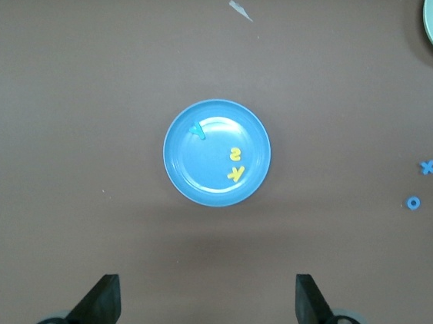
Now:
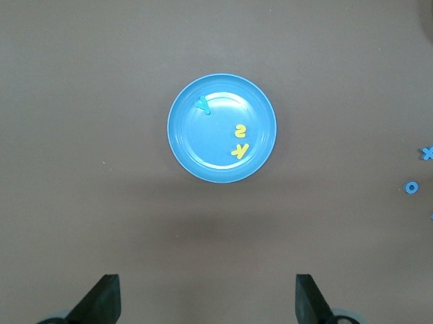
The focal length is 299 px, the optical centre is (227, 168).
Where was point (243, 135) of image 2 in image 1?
[238, 158]
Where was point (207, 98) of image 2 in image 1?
[201, 124]
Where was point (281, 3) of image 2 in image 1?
[268, 30]
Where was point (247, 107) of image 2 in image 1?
[241, 130]
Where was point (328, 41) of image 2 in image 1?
[316, 63]
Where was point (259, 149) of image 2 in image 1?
[255, 171]
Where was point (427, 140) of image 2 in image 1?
[425, 154]
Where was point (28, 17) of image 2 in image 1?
[30, 57]
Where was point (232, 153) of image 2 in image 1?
[228, 176]
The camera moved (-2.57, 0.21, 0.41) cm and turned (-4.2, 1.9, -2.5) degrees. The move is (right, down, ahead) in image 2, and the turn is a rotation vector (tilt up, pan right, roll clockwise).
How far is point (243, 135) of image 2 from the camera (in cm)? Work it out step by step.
Match in image 1: (238, 158)
Lens distortion: small
With the camera's turn undone = (238, 158) rotated by (4.2, -1.9, 2.5) degrees = (229, 136)
Shift in x = 229 - 243 = -14 px
Pixels from centre = 229 - 227 = 2 px
Depth = (focal length × move right - pixels from centre × move ahead) / shift = (299 × (-2.57) - 2 × 0.41) / (-14) = (-768.43 - 0.82) / (-14) = -769.25 / (-14) = 54.9 cm
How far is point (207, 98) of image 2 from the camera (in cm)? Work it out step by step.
Match in image 1: (201, 124)
Lens distortion: small
With the camera's turn undone = (201, 124) rotated by (4.2, -1.9, 2.5) degrees = (193, 100)
Shift in x = 193 - 207 = -14 px
Pixels from centre = 193 - 227 = -34 px
Depth = (focal length × move right - pixels from centre × move ahead) / shift = (299 × (-2.57) - (-34) × 0.41) / (-14) = (-768.43 - (-13.94)) / (-14) = -754.49 / (-14) = 53.9 cm
